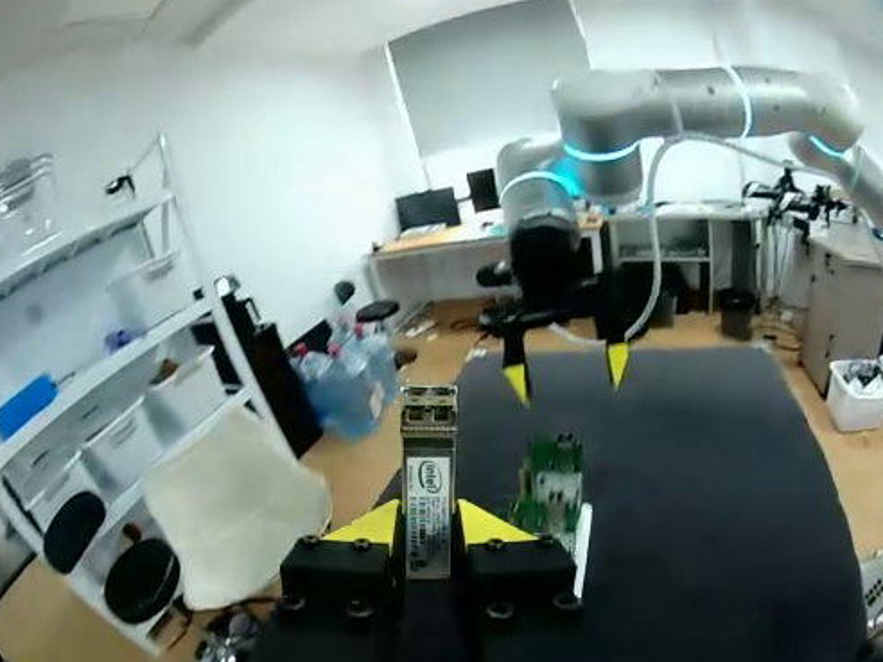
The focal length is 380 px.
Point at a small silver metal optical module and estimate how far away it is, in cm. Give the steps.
Pixel: (428, 485)
Endpoints: (402, 483), (454, 483)
Apparent span = 454 - 402 = 52 px
True span: about 1.6 cm
Distance from the camera = focal length * true span / apparent span = 380 * 1.6 / 52 = 11.7 cm
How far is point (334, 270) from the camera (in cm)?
269.4
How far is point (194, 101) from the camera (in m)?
1.51
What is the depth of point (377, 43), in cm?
244.1
